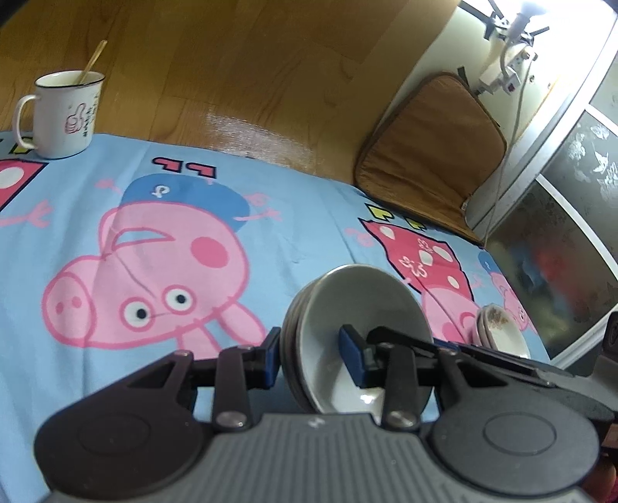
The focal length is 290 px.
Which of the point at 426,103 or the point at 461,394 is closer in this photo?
the point at 461,394

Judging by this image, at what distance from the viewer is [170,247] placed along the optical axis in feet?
0.687

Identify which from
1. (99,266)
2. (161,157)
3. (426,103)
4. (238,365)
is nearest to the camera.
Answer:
(238,365)

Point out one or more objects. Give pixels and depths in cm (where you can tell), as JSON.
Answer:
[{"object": "brown cushion", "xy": [429, 151], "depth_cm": 52.6}, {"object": "blue cartoon-pig cloth", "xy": [301, 217], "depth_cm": 33.1}, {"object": "white mug", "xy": [64, 116]}]

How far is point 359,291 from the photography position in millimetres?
159

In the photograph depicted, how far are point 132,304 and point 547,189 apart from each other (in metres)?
0.867

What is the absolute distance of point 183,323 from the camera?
0.565 feet

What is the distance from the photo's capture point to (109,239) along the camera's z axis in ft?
0.593

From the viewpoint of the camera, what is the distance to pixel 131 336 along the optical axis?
14.6 cm

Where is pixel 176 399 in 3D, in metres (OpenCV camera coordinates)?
(-0.037, 0.036, 0.064)

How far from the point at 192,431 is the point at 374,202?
469mm

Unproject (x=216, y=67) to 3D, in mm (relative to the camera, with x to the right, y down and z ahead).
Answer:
(-140, -279, 318)

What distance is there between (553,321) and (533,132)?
500 mm

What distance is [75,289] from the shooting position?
14.0cm

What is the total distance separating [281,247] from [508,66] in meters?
0.549

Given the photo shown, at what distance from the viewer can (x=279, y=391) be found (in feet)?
0.541

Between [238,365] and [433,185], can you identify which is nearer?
[238,365]

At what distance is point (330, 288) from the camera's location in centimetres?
14.5
